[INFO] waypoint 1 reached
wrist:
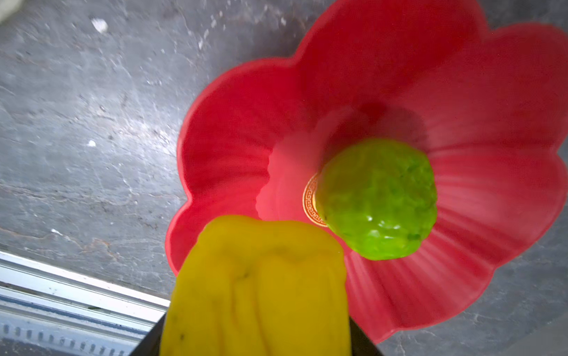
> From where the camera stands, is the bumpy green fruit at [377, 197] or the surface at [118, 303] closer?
bumpy green fruit at [377, 197]
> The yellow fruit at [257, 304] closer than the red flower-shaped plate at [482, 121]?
yes
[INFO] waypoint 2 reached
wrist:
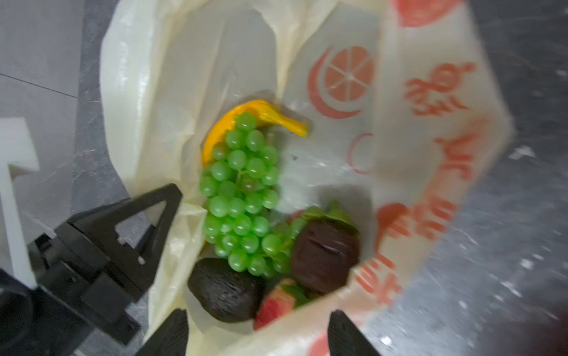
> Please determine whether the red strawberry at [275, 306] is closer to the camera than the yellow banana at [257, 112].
yes
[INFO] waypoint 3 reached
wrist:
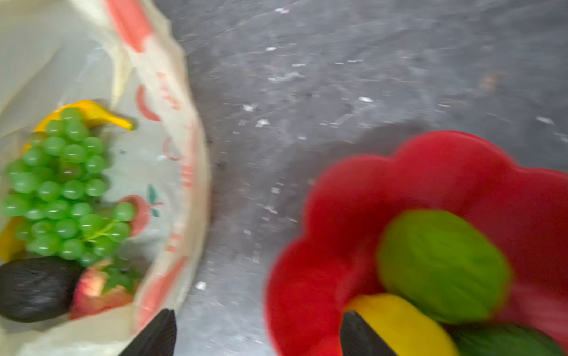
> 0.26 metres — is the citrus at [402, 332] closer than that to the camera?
yes
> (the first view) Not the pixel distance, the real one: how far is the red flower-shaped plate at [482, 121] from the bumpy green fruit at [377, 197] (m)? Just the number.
0.091
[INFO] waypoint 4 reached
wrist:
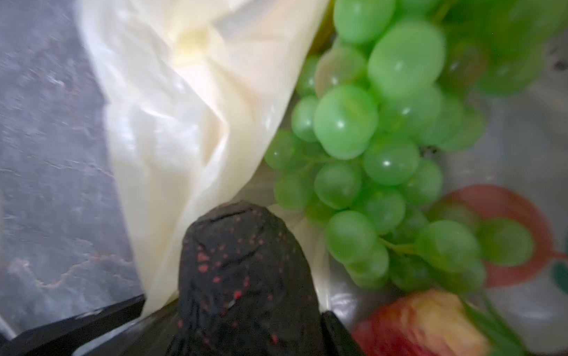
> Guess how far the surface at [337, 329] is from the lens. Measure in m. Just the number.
0.079
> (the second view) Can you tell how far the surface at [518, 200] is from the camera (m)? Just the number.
0.185
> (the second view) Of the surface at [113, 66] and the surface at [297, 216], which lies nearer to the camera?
surface at [113, 66]
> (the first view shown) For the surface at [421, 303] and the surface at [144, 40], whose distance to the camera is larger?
surface at [421, 303]
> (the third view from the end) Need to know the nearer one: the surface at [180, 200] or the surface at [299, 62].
surface at [180, 200]
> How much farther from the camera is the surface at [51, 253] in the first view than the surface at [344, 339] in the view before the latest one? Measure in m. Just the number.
0.098
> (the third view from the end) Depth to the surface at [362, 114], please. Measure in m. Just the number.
0.224
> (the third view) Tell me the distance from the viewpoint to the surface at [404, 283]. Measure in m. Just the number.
0.168
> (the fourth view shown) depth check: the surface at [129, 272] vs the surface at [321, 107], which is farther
surface at [129, 272]
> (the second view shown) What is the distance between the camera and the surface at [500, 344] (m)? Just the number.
0.185
